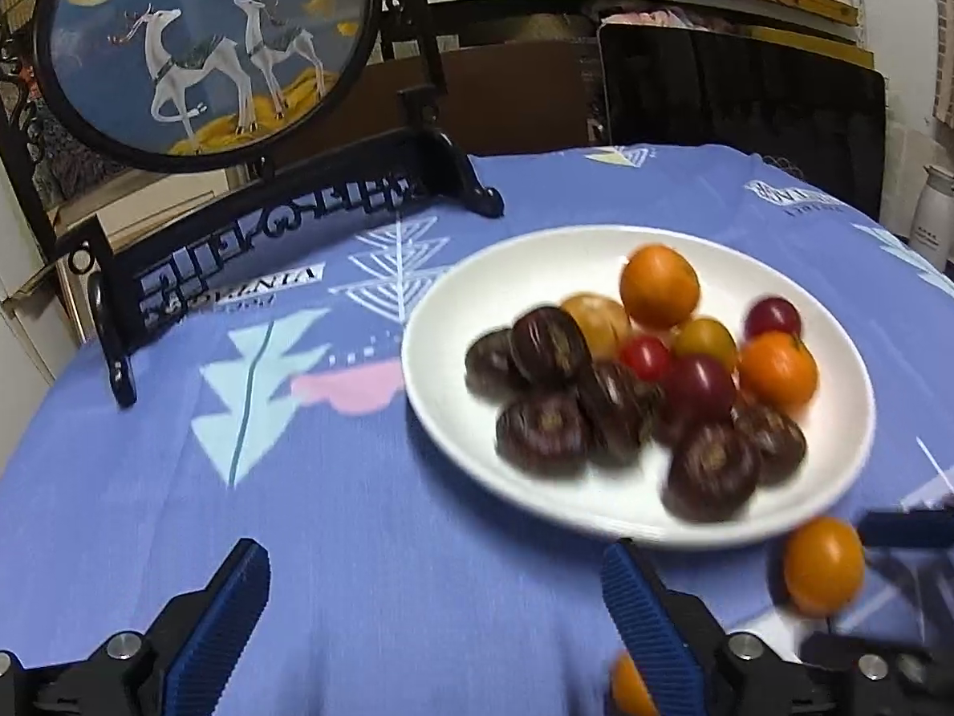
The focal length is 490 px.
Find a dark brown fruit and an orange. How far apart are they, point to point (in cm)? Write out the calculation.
Dark brown fruit: at (550, 351), depth ≈ 21.4 cm
Orange: at (657, 282), depth ≈ 22.0 cm
Gap in the image plane ≈ 6.9 cm
Depth gap = 22.0 - 21.4 = 0.6 cm
Distance = √(gap in the image plane² + depth gap²) = √(6.9² + 0.6²) = 6.9 cm
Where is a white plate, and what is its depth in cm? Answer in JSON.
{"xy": [541, 267], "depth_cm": 31.9}
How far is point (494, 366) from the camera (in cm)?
23.5
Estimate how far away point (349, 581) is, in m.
0.198
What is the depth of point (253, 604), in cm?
10.1
